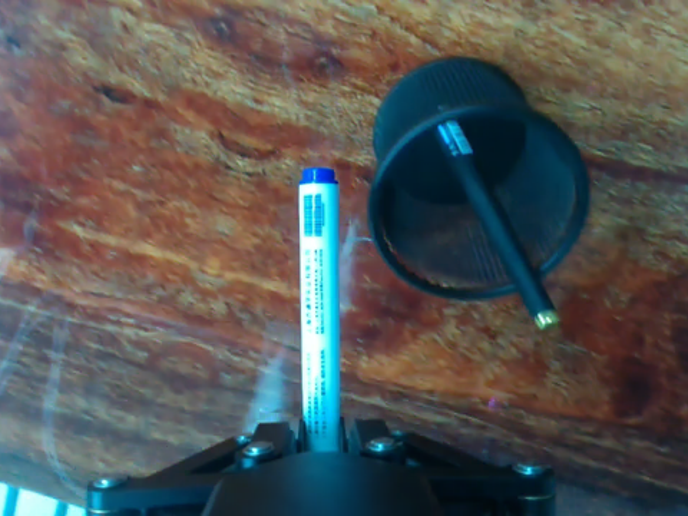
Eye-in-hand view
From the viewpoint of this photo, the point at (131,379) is 44.6 centimetres away.
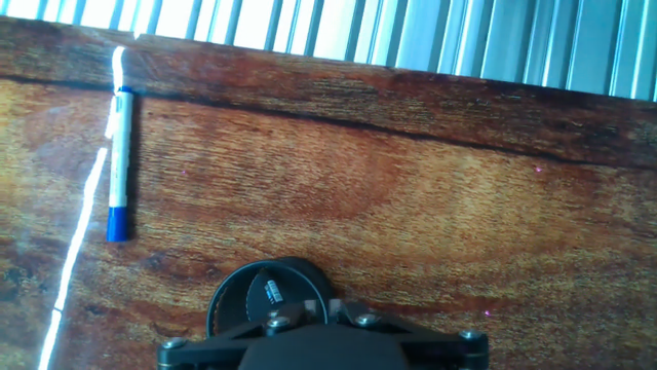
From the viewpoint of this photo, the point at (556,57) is 43.0 centimetres away.
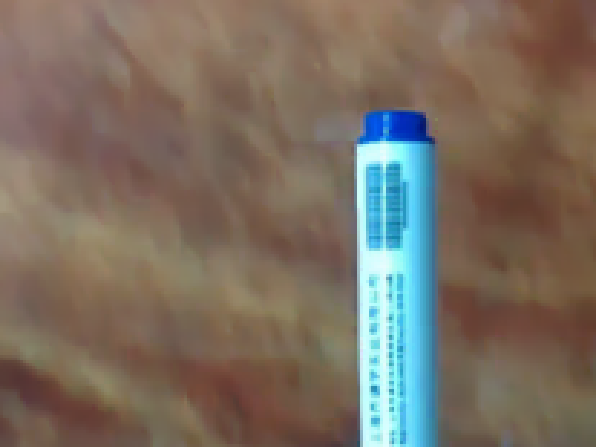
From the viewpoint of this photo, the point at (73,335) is 37.6 centimetres away.
